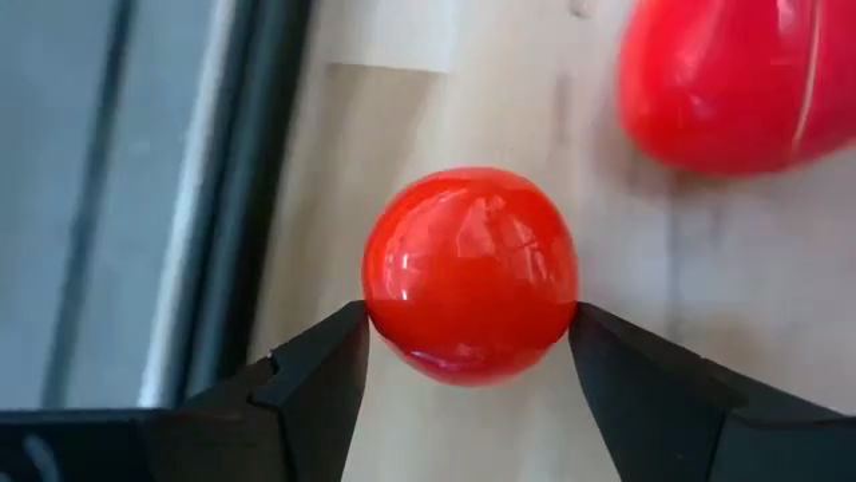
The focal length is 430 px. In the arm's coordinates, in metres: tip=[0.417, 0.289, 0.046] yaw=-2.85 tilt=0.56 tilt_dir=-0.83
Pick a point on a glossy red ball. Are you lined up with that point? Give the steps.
Glossy red ball: at (467, 268)
Going straight down, the gripper lands at: (471, 321)
Error right in the picture ≈ 0.002 m
Error up in the picture ≈ 0.012 m
Picture right, in the arm's axes = (cos(yaw), sin(yaw)) = (cos(-2.85), sin(-2.85)) = (-0.958, -0.287)
Picture up, in the arm's axes = (-sin(yaw), cos(yaw)) = (0.287, -0.958)
Move = error right · picture right + error up · picture up = 0.002 · (-0.958, -0.287) + 0.012 · (0.287, -0.958) = (0.002, -0.012) m
Target = tip + move = (0.417, 0.289) + (0.002, -0.012) = (0.419, 0.277) m
Distance to move = √(0.002² + (-0.012)²) = 0.012 m
Lined up (within 0.02 m)? 0.012 < 0.02, so yes
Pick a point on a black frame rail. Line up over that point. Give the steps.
Black frame rail: at (248, 159)
Going straight down, the gripper lands at: (471, 321)
Error right in the picture ≈ -0.077 m
Error up in the picture ≈ 0.052 m
Picture right, in the arm's axes = (cos(yaw), sin(yaw)) = (cos(-2.85), sin(-2.85)) = (-0.958, -0.287)
Picture up, in the arm's axes = (-sin(yaw), cos(yaw)) = (0.287, -0.958)
Move = error right · picture right + error up · picture up = -0.077 · (-0.958, -0.287) + 0.052 · (0.287, -0.958) = (0.089, -0.028) m
Target = tip + move = (0.417, 0.289) + (0.089, -0.028) = (0.506, 0.261) m
Distance to move = √(0.089² + (-0.028)²) = 0.093 m
Lined up already (within 0.02 m)? 0.093 ≥ 0.02, so no
